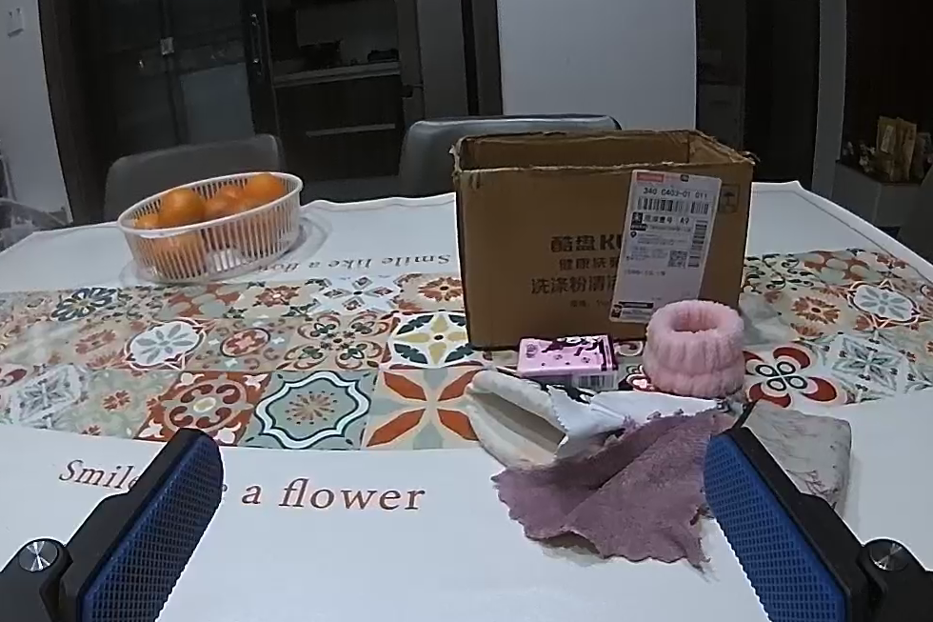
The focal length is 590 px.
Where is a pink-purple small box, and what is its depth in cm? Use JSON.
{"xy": [572, 359], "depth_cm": 40.7}
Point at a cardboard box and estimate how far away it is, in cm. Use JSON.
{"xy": [541, 200], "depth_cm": 42.7}
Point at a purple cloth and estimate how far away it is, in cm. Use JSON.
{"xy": [630, 497], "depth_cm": 29.7}
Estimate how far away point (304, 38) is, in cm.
362.9
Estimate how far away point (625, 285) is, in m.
0.453
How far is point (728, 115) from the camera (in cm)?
349.7
